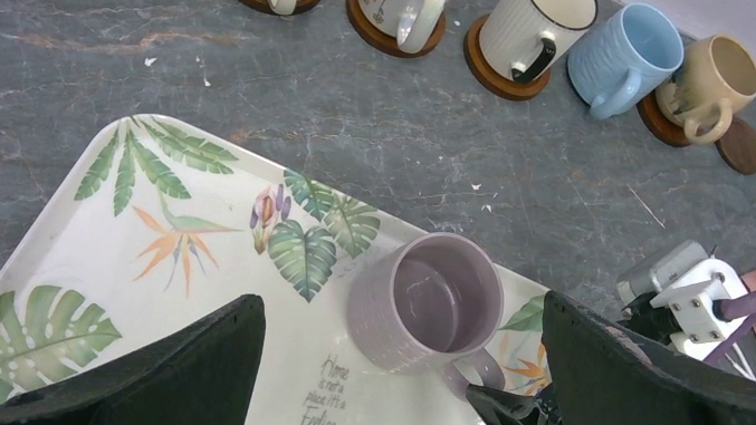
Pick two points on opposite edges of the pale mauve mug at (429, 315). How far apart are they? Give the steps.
Real size: about 12.2 cm
Opposite edges: (347, 317), (501, 315)
Size in pixels = sqrt((501 - 347)^2 + (317 - 315)^2) = 154 px
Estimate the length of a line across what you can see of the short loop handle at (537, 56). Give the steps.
Real size: about 5.2 cm
Opposite edges: (517, 81), (553, 39)
Size in pixels = sqrt((553 - 517)^2 + (81 - 39)^2) = 55 px
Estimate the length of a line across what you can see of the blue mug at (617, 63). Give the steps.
Real size: about 12.5 cm
Opposite edges: (578, 93), (671, 23)
Size in pixels = sqrt((671 - 578)^2 + (93 - 23)^2) = 116 px
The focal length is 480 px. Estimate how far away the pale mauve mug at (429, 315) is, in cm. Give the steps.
Depth = focal length * real size / size in pixels = 480 * 12.2 / 154 = 38.0 cm
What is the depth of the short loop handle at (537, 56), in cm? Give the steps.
Depth = focal length * real size / size in pixels = 480 * 5.2 / 55 = 45.4 cm
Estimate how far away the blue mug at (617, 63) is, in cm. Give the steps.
Depth = focal length * real size / size in pixels = 480 * 12.5 / 116 = 51.7 cm
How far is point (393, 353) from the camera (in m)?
0.357
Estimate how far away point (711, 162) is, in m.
0.644
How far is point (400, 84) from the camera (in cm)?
49.3
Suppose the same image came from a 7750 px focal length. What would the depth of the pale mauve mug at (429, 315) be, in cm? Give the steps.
Depth = focal length * real size / size in pixels = 7750 * 12.2 / 154 = 614.0 cm
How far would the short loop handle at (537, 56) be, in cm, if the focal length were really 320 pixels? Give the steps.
Depth = focal length * real size / size in pixels = 320 * 5.2 / 55 = 30.3 cm
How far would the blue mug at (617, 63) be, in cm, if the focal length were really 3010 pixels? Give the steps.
Depth = focal length * real size / size in pixels = 3010 * 12.5 / 116 = 324.4 cm
